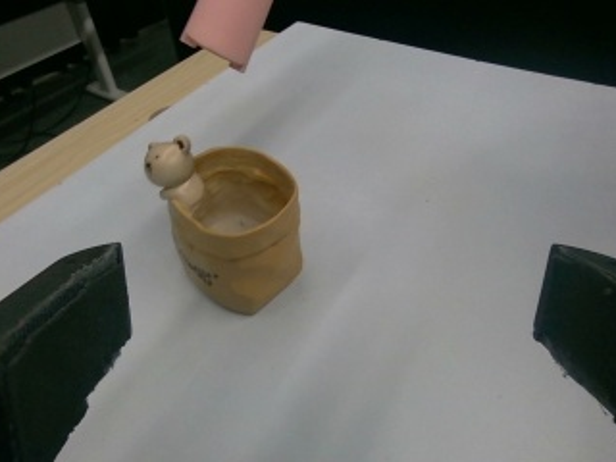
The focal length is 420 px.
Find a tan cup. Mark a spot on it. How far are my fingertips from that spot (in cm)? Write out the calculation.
Where the fingertips would meet: pixel (330, 258), depth ≈ 11.4 cm
Tan cup: pixel (253, 272), depth ≈ 23.7 cm
Ahead = object depth - fingertip depth = 23.7 - 11.4 = 12.3 cm
Right of the fingertips ≈ -3.3 cm
Down from the fingertips ≈ 1.6 cm
Total distance = √(ahead² + right² + down²) = √(12.3² + (-3.3)² + 1.6²) = 12.8 cm
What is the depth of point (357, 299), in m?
0.28
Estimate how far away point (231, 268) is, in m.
0.23
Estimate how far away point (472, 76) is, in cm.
46.8
